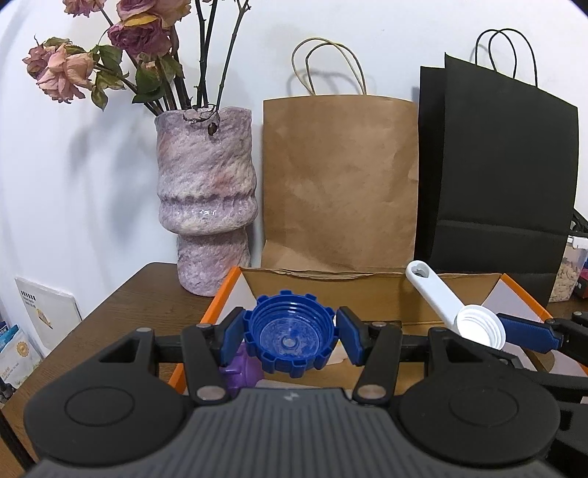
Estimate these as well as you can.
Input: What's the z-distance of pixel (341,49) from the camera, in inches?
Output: I'd say 12.5 in.
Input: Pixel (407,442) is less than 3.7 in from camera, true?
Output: yes
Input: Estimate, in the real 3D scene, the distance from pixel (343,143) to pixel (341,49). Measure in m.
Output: Close to 0.157 m.
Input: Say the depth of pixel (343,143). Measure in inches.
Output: Looks like 12.5 in.
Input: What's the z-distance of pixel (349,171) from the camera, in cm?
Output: Roughly 32.4 cm.
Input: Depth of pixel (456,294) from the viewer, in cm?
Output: 28.7 cm.
